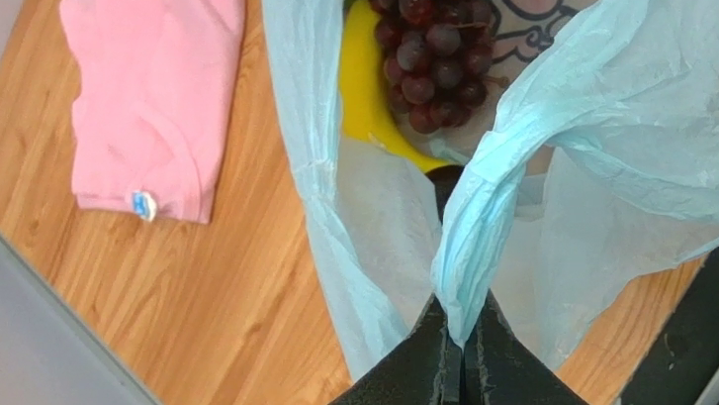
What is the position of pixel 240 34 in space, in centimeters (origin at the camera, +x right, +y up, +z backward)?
(-9.4, 13.7, -55.1)

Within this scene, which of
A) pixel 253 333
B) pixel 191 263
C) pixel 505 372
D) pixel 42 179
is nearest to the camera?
pixel 505 372

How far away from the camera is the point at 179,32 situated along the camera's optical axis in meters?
0.565

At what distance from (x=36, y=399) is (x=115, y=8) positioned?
13.91 inches

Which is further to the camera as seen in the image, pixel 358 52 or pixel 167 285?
pixel 167 285

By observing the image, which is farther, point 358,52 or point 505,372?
point 358,52

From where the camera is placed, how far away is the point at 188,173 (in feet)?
1.812

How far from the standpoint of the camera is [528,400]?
0.270 feet

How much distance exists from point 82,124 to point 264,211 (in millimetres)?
215

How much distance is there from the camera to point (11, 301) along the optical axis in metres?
0.725

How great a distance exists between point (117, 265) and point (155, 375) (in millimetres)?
109

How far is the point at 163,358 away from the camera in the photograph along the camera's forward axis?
0.584 m

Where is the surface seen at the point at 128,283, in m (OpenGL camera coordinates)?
(-0.204, -0.073, -0.615)

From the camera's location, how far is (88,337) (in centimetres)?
69.0

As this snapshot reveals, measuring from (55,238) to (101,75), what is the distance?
0.557ft

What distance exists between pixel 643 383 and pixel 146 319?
0.427 metres

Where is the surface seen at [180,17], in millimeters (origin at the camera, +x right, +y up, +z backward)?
(-144, 152, -564)

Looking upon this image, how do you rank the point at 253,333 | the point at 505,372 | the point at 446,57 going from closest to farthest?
the point at 505,372, the point at 446,57, the point at 253,333

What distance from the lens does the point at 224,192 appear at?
1.822ft

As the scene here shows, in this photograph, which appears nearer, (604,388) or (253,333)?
(604,388)

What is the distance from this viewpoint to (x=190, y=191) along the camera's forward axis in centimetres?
55.0

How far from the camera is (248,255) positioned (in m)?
0.535

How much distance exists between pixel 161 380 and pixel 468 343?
0.527m
